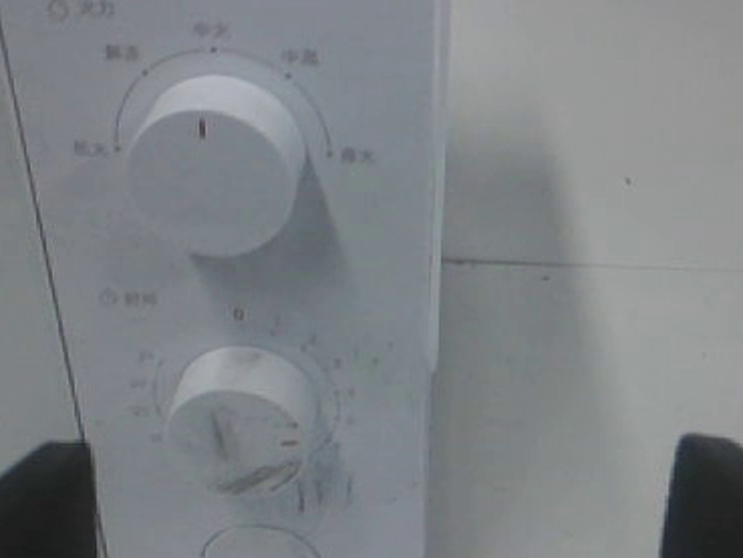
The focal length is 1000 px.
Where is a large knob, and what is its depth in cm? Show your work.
Location: (216, 148)
Opposite edges: (177, 242), (255, 87)
Apparent size = sqrt((255 - 177)**2 + (242 - 87)**2) = 174 px
True size ~ 3.8 cm
Distance = focal length * true size / apparent size = 1000 * 3.8 / 174 = 21.8 cm
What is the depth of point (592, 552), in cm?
36.1
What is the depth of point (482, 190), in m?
0.607
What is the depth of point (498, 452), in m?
0.407
